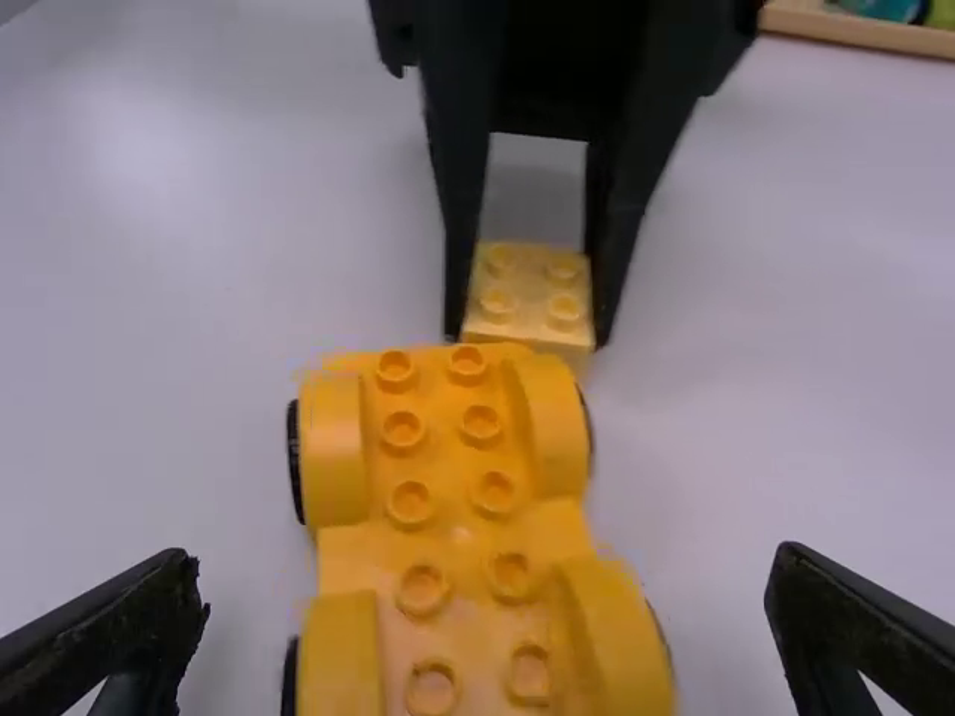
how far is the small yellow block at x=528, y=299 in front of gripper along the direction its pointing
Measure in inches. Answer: 2.8 inches.
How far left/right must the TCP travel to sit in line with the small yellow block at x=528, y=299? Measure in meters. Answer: 0.012 meters to the right.
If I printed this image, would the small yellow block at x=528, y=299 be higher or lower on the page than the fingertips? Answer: Higher.
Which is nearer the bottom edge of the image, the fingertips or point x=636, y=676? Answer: Point x=636, y=676.
